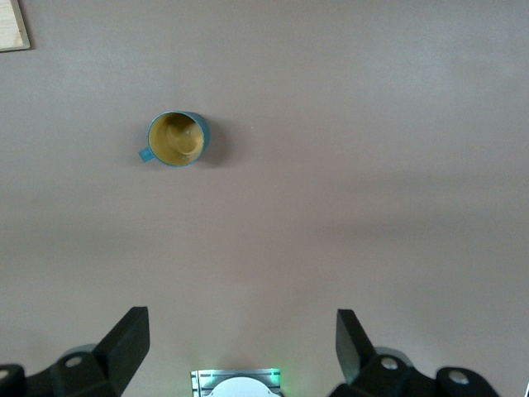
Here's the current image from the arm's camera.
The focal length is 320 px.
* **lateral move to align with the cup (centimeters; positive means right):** -13.9
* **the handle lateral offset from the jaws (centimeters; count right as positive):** -16.6
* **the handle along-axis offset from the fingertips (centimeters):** 32.5
